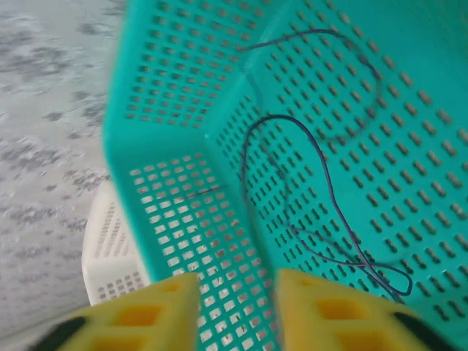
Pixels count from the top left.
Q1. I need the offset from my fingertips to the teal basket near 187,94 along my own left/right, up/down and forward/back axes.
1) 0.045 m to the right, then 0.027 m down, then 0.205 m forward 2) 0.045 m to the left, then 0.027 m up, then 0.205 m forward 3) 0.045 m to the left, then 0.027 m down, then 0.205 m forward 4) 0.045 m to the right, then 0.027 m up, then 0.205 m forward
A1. 2

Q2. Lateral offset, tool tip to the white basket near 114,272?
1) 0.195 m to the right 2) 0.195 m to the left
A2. 2

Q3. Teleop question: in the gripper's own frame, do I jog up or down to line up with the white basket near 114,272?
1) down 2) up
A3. 1

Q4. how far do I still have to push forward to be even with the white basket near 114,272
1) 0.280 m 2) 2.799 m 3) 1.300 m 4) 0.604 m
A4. 1

